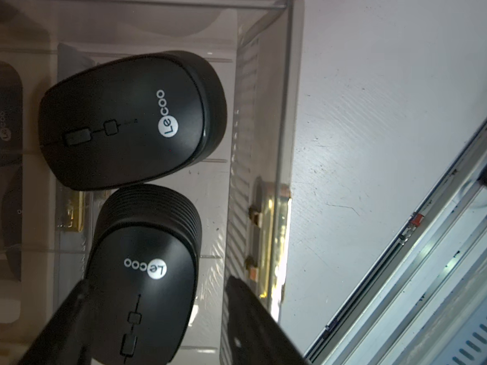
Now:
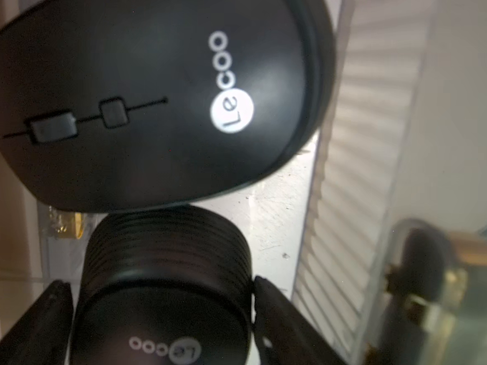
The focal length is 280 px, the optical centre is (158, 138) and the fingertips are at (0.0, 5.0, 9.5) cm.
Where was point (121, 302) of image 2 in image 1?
[121, 235]
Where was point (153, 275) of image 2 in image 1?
[138, 220]
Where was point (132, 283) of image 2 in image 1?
[126, 224]
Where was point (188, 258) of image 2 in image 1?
[159, 212]
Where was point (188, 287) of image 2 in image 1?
[160, 227]
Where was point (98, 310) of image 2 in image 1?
[107, 240]
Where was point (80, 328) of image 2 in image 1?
[96, 253]
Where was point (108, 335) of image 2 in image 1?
[112, 256]
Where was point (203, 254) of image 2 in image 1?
[168, 210]
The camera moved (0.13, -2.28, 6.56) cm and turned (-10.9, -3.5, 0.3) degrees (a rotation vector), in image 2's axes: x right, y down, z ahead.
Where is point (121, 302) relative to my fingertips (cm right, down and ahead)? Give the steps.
In image 1: (121, 235)
Lens distortion: small
Corrected for the turn = (121, 235) rotated by (10.9, 3.5, -0.3) degrees = (140, 178)
Parallax in y = 178 − 302 = -124 px
Pixels from centre = 178 − 138 = 40 px
Depth = (focal length × move down − pixels from centre × move ahead) / parallax = (280 × (-2.28) − 40 × 6.56) / (-124) = (-638.4 − 262.4) / (-124) = -900.8 / (-124) = 7.3 cm
Right of the camera ≈ -1.0 cm
Down from the camera ≈ 4.0 cm
From the fingertips = (right, down, depth) − fingertips = (-1.0, 4.0, 7.3) − (0.0, 5.0, 9.5) = (-1.0, -1.0, -2.2) cm
Would closing now pinch that exact spot? no
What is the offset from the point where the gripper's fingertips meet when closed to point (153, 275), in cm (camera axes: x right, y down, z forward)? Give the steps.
In image 1: (138, 220)
Lens distortion: small
Corrected for the turn = (138, 220) rotated by (10.9, 3.5, -0.3) degrees = (156, 164)
Parallax in y = 164 − 275 = -111 px
Pixels from centre = 164 − 138 = 26 px
Depth = (focal length × move down − pixels from centre × move ahead) / parallax = (280 × (-2.28) − 26 × 6.56) / (-111) = (-638.4 − 170.56) / (-111) = -808.96 / (-111) = 7.3 cm
Right of the camera ≈ -0.1 cm
Down from the camera ≈ 3.3 cm
From the fingertips = (right, down, depth) − fingertips = (-0.1, 3.3, 7.3) − (0.0, 5.0, 9.5) = (-0.1, -1.7, -2.2) cm
Would closing now pinch that exact spot? no
